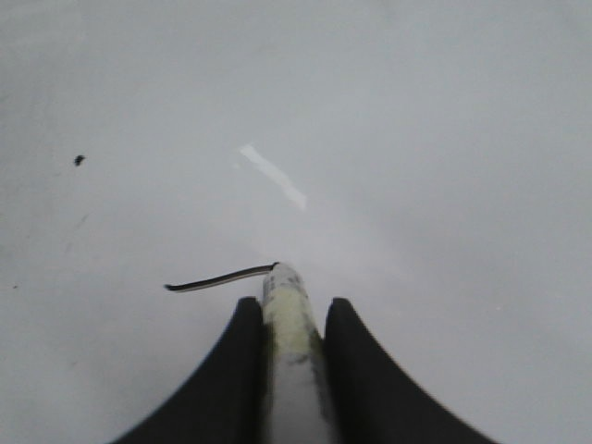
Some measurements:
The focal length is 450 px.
Camera distance of the spot at pixel x=331, y=395?
Answer:
3.4 inches.
Taking depth into account, what's the distance between the spot at pixel x=279, y=380 and the spot at pixel x=160, y=422?
Answer:
0.8 inches.
The spot at pixel x=374, y=117 to the spot at pixel x=331, y=395, how far?
Answer:
6.8 inches.
Estimate depth: the spot at pixel x=279, y=380.
Answer:
3.1 inches.
Can you tell me whether the spot at pixel x=374, y=117 or the spot at pixel x=196, y=375 is closer to the camera?
Answer:
The spot at pixel x=196, y=375.
I need to know which of the spot at pixel x=491, y=430 and the spot at pixel x=160, y=422 is farther from the camera.
Answer:
The spot at pixel x=491, y=430.
